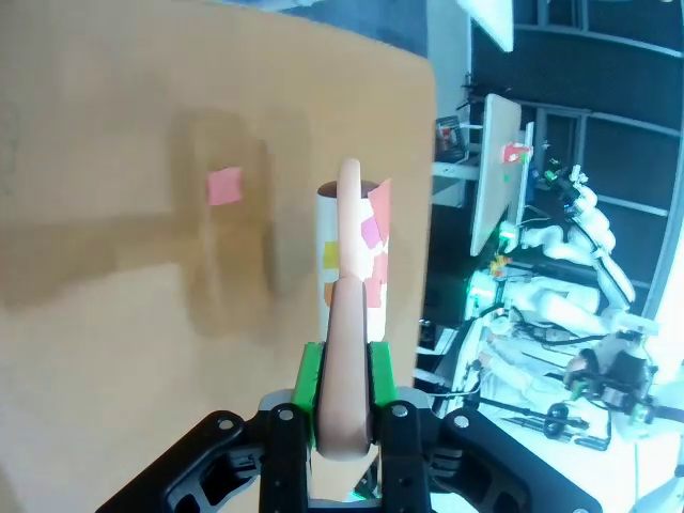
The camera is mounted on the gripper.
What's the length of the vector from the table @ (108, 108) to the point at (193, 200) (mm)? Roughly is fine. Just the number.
71
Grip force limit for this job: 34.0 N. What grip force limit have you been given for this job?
The grip force limit for this job is 34.0 N.
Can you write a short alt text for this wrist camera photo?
A robot gripper with green pads holds a smooth, pinkish-beige tapered object above a tan tabletop.
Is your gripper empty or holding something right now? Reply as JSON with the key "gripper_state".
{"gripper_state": "holding something"}
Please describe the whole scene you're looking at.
You are looking at a tan tabletop with a pink square on it and a white cylinder covered in colourful paper pieces. Your black and green gripper holds a long pinkish-beige object in front of the cylinder. Off to the right, past the table's edge, there is a cluttered room with white robotic equipment, cables and another table.
